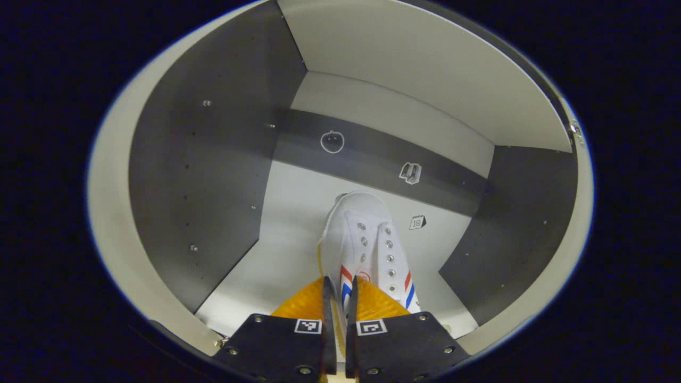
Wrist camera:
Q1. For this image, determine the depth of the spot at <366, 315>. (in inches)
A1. 2.9 in

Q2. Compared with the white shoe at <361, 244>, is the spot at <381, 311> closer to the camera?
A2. Yes

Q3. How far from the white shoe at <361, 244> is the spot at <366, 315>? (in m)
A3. 0.086 m

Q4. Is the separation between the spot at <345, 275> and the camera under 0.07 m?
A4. No

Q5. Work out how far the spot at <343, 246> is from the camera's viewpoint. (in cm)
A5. 15.1 cm

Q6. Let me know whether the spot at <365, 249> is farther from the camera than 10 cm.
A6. Yes

